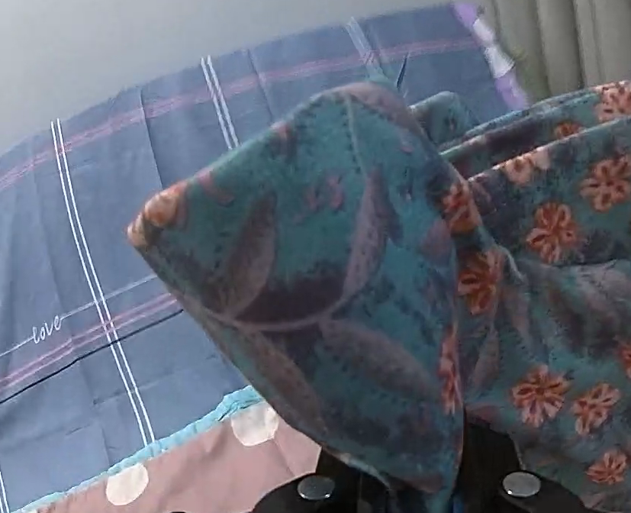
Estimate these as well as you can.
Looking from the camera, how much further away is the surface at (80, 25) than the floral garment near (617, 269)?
26.0 inches.
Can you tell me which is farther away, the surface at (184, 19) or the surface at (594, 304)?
The surface at (184, 19).
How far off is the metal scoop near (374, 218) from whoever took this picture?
I can't tell, because I don't see any metal scoop.
